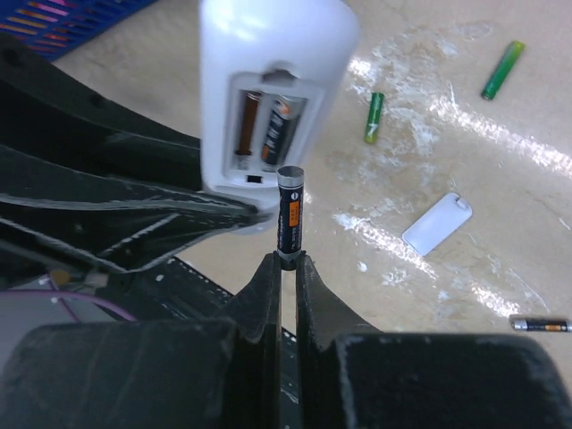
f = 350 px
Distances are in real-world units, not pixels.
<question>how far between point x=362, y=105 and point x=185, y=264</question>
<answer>About 26.4 cm apart.</answer>
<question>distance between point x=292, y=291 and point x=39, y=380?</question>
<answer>They're about 34.8 cm apart.</answer>
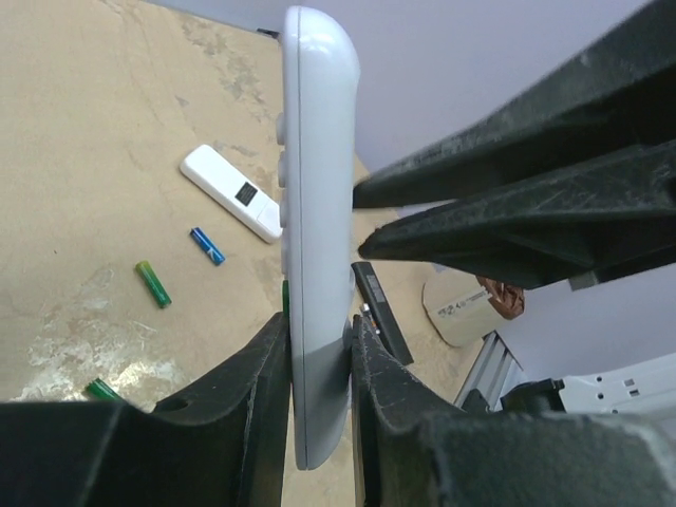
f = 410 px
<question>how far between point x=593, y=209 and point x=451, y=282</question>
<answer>About 53.3 cm apart.</answer>
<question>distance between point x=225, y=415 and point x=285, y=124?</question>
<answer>They're about 6.6 cm apart.</answer>
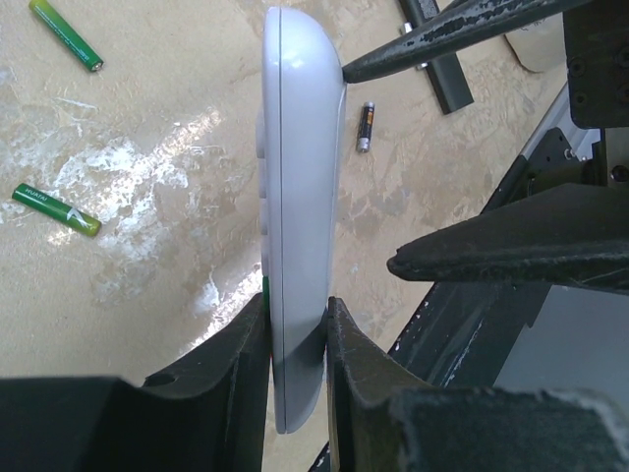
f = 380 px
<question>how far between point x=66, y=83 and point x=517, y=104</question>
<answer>About 43.4 cm apart.</answer>
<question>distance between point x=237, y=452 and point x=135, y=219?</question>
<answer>They're about 19.0 cm apart.</answer>
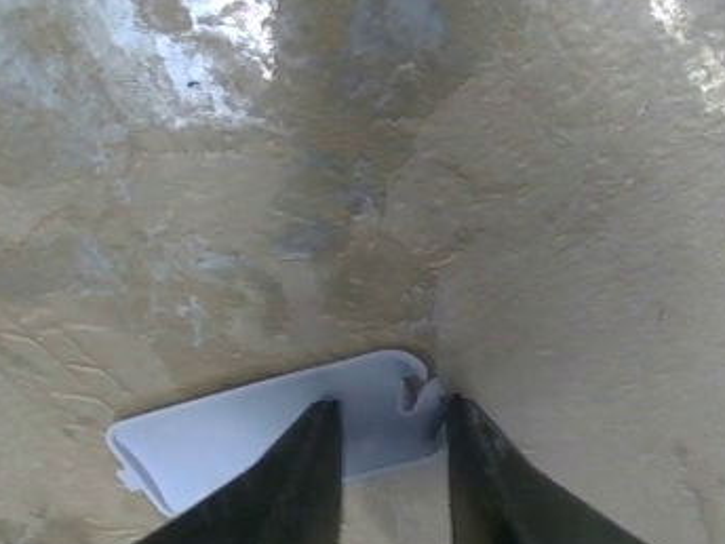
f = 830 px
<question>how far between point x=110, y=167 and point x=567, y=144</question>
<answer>About 6.9 cm apart.</answer>
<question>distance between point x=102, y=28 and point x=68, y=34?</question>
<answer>They're about 0.5 cm apart.</answer>
